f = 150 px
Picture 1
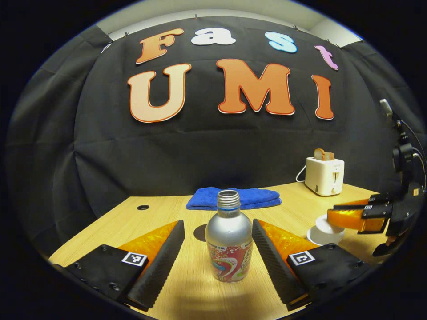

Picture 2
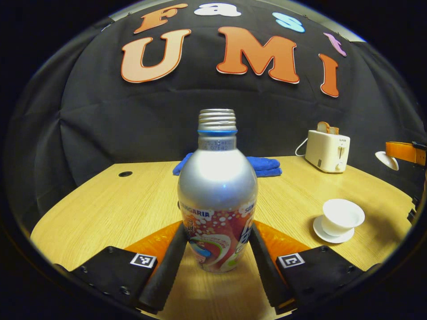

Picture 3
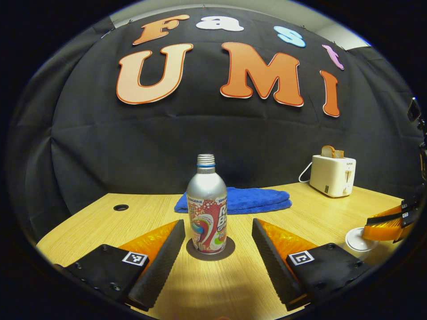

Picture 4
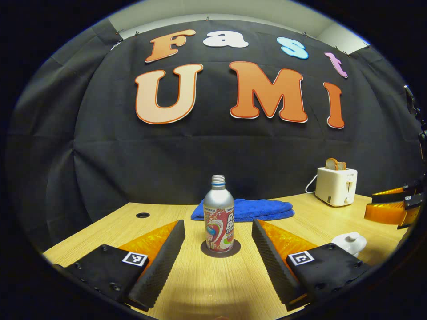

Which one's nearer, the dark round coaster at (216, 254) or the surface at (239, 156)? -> The dark round coaster at (216, 254).
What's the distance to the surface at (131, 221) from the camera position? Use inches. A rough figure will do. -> Approximately 15 in.
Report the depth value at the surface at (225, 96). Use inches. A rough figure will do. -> Approximately 20 in.
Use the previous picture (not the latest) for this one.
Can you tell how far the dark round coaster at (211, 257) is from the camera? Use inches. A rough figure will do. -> Approximately 7 in.
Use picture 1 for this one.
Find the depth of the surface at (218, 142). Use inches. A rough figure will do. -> Approximately 23 in.
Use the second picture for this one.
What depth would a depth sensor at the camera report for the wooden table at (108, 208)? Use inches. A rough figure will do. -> Approximately 9 in.
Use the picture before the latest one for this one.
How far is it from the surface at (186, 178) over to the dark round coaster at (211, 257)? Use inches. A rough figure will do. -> Approximately 14 in.
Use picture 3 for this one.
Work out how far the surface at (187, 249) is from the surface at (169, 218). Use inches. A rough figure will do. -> Approximately 6 in.
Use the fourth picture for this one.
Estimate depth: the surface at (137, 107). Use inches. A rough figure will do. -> Approximately 19 in.
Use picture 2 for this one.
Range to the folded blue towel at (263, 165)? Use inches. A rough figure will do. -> Approximately 17 in.
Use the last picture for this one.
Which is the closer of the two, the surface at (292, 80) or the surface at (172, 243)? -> The surface at (172, 243).
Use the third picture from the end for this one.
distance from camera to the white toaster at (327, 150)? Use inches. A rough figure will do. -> Approximately 16 in.
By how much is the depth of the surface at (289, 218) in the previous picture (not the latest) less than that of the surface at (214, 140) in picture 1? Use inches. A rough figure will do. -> 10 in.
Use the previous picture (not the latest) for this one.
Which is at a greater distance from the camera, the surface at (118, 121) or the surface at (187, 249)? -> The surface at (118, 121).
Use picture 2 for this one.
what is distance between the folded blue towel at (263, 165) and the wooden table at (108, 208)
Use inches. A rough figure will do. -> Approximately 18 in.
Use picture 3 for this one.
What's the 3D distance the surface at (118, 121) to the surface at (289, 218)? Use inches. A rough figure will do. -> Approximately 25 in.
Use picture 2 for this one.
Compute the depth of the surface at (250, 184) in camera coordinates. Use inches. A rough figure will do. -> Approximately 4 in.
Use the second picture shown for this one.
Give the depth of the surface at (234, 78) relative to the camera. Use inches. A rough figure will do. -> Approximately 17 in.
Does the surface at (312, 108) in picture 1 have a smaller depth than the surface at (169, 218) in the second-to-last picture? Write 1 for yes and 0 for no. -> 0
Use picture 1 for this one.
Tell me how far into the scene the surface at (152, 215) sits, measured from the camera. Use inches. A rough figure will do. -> Approximately 17 in.
